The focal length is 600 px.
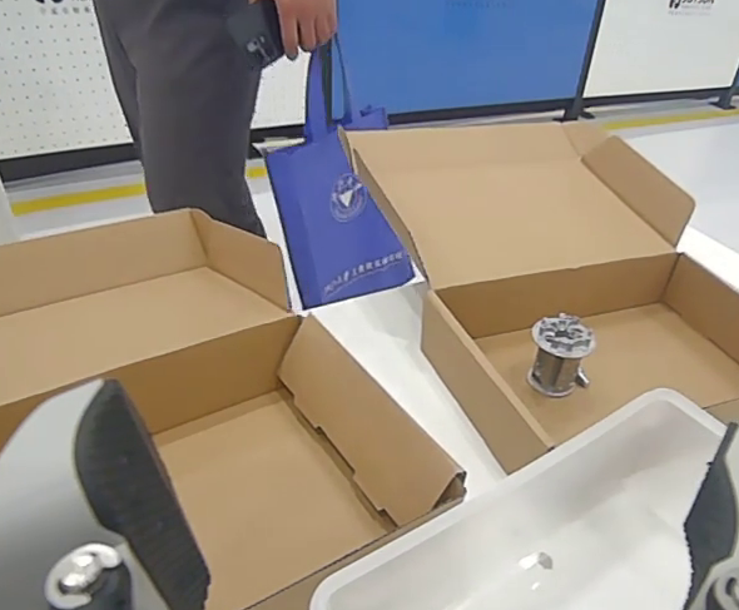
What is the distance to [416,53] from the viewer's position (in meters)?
2.332

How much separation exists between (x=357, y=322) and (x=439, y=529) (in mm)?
325

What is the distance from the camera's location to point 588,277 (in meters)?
0.619

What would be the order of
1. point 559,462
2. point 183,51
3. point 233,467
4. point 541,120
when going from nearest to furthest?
point 559,462 < point 233,467 < point 183,51 < point 541,120

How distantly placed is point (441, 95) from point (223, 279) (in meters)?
2.030

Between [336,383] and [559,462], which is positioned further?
[336,383]

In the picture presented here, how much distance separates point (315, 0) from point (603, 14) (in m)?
2.308

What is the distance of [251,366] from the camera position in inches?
19.97

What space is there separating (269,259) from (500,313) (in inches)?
9.07

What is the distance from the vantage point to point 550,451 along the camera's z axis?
36.6 cm

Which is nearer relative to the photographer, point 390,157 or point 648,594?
point 648,594

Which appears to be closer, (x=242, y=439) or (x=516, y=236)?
(x=242, y=439)

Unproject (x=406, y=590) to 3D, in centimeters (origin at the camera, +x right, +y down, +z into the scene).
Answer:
(2.1, 16.5, 32.7)

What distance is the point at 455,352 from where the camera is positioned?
1.676ft

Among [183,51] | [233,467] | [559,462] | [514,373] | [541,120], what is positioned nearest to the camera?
[559,462]

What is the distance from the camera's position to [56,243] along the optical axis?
1.936 feet

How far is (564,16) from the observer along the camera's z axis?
2505 mm

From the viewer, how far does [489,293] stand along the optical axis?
1.917 ft

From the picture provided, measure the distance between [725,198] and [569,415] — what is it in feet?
7.418

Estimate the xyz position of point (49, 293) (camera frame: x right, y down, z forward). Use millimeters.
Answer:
(-304, -11, 588)

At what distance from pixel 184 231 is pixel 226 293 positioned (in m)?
0.100

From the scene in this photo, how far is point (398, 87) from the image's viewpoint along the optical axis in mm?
2377

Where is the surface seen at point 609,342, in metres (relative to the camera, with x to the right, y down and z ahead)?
(0.247, 0.037, 0.607)
